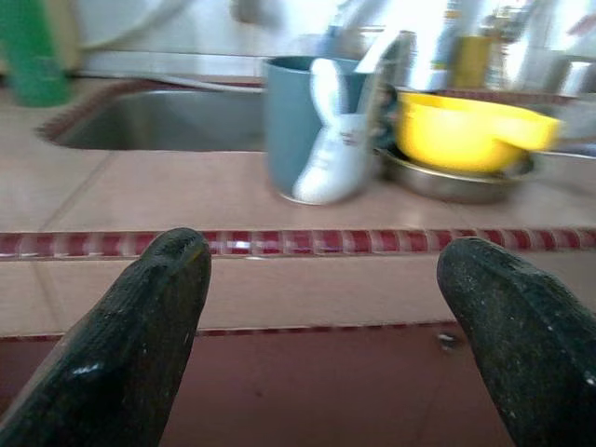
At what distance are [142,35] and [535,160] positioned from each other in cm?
65.5

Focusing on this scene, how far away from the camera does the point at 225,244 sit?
0.774ft

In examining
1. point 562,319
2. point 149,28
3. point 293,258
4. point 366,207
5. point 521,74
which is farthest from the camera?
point 521,74

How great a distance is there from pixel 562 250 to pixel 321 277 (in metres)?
0.170

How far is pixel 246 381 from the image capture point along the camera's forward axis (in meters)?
0.403

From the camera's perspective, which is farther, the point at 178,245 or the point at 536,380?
the point at 178,245

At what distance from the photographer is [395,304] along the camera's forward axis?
270 mm

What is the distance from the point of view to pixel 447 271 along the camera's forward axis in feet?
0.315

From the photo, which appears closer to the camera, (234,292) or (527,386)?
(527,386)

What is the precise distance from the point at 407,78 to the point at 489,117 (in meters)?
0.471

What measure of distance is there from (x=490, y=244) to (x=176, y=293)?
0.072 metres

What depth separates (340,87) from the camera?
222 mm

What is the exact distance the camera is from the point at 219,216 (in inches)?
10.22

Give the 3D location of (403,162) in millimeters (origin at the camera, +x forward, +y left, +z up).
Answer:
(293, -80, 46)

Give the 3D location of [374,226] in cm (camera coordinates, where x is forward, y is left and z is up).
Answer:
(25.9, -5.1, -0.3)

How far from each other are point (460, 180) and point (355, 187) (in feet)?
0.261

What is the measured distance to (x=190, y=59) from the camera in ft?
2.278

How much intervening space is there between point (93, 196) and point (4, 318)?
0.096 m

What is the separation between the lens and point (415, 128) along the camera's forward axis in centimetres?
28.9

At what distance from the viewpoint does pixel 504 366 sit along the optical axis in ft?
0.240

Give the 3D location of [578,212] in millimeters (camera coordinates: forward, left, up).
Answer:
(294, -219, 7)

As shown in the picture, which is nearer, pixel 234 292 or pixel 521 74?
pixel 234 292

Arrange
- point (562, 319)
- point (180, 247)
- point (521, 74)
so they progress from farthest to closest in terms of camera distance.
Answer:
point (521, 74)
point (180, 247)
point (562, 319)
